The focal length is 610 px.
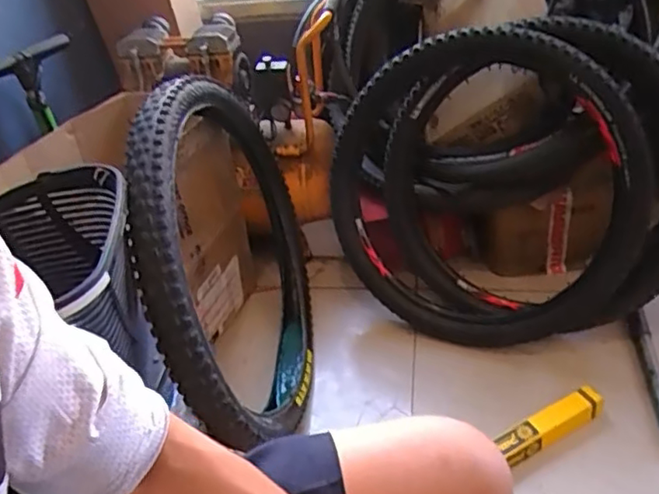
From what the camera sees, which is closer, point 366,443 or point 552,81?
point 366,443

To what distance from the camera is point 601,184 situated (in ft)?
4.54

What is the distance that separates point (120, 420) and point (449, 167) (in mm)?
1137

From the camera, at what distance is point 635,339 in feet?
4.14

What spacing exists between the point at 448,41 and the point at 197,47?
0.56 m

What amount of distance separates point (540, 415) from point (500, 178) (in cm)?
53.0

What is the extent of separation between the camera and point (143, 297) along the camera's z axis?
0.83m

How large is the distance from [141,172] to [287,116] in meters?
0.66

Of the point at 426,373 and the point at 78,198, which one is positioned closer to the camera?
the point at 78,198

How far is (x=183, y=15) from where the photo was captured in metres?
1.55

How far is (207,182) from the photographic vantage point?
1266 mm

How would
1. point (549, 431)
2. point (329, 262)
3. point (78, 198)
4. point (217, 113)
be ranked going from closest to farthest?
point (78, 198)
point (549, 431)
point (217, 113)
point (329, 262)

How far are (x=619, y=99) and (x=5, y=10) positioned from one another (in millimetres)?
1168

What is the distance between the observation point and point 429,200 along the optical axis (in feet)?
4.67

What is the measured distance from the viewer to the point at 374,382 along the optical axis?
1338 mm

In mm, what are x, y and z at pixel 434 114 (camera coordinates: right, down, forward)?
(237, -298, 1361)

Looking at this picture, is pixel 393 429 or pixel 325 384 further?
pixel 325 384

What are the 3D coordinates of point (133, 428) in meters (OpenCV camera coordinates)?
(-0.117, 0.109, 0.369)

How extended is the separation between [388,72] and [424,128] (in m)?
0.15

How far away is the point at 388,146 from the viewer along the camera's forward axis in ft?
4.53

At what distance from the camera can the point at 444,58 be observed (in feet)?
4.06

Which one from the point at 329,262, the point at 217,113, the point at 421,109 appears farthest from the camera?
the point at 329,262

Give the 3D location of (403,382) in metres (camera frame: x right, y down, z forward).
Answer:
(0.162, 0.296, 1.325)
